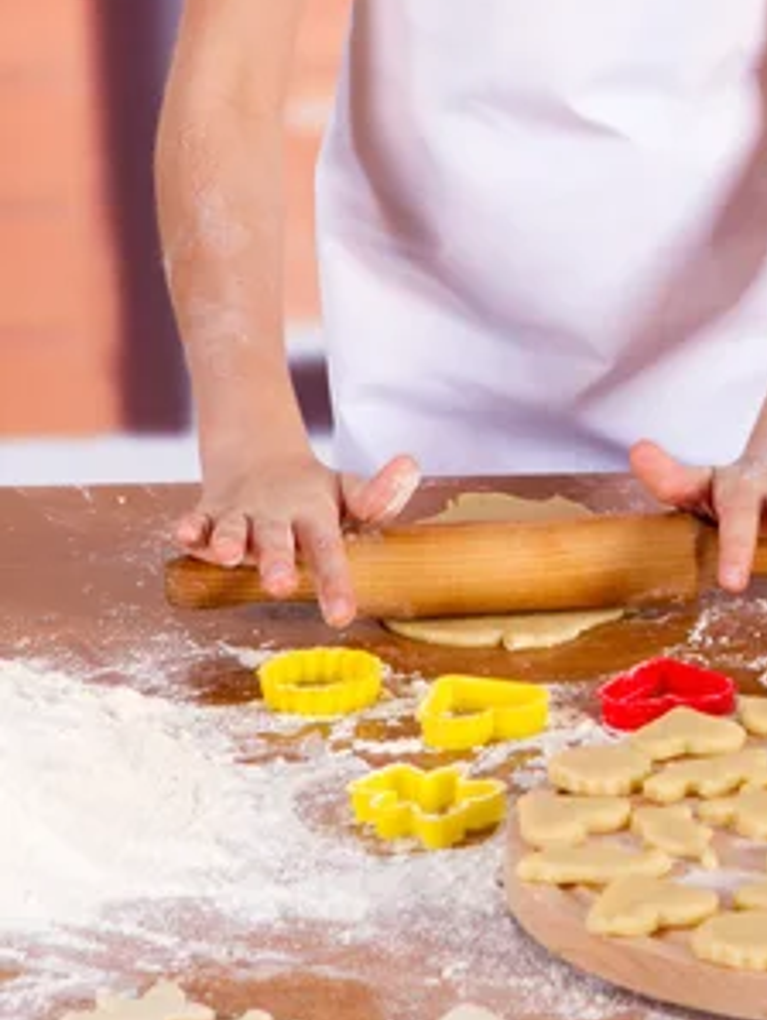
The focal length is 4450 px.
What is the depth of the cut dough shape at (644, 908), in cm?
139.1
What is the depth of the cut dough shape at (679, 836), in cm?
144.5
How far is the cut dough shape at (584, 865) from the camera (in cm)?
142.1
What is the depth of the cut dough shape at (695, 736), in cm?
152.5
